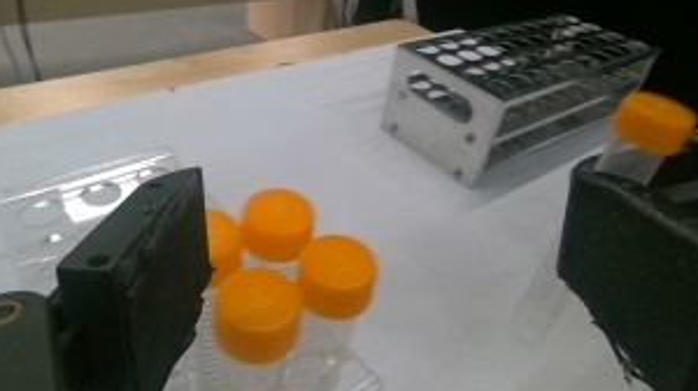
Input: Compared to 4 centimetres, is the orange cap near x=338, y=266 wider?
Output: No
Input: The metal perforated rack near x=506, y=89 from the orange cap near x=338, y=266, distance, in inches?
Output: 10.5 inches
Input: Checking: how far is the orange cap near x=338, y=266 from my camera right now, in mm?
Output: 129 millimetres
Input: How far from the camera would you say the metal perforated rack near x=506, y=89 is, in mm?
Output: 350 millimetres
